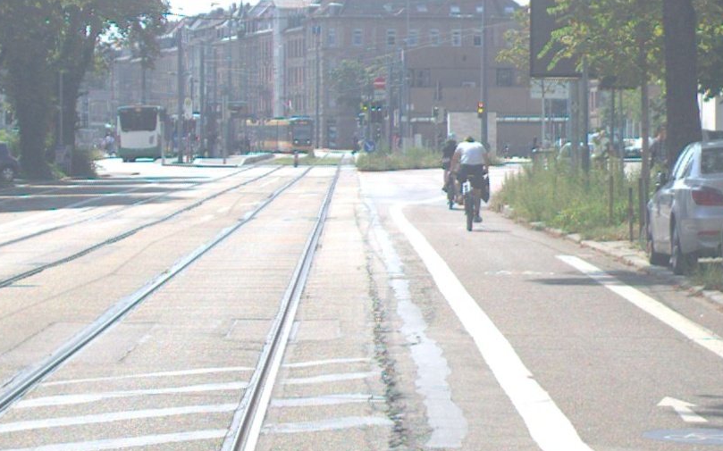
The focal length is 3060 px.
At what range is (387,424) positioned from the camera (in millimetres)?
16288

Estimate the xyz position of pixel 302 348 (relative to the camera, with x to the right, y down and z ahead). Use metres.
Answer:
(-0.43, 0.89, 22.22)

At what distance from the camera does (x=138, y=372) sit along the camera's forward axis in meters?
19.6

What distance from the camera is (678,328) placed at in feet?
81.8

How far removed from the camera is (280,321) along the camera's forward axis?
82.5ft

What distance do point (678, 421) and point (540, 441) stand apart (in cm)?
156

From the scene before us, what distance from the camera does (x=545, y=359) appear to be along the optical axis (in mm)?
21084

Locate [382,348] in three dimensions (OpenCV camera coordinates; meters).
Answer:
(0.16, 0.87, 21.77)

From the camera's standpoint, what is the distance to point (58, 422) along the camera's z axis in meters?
16.2

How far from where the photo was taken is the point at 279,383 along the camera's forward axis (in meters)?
19.1

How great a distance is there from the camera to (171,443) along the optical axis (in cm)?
1523

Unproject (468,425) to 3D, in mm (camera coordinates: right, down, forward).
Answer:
(562, 1045, 16108)

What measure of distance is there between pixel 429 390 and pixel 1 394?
2.56 meters

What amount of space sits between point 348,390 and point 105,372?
2.02 meters

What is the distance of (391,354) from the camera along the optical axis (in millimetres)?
21335
